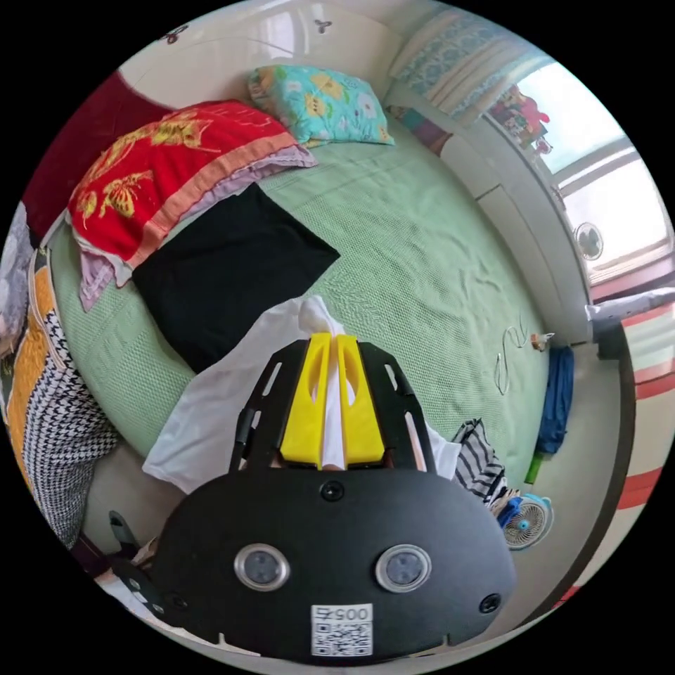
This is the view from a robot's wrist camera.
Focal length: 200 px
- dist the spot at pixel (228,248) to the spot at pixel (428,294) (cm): 39
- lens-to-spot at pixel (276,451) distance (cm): 6
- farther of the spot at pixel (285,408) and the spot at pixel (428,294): spot at pixel (428,294)
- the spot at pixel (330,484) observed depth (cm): 5
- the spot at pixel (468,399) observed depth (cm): 41
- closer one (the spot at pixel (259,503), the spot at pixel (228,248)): spot at pixel (259,503)
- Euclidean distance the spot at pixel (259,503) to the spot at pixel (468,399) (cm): 51
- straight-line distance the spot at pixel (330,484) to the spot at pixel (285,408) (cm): 3
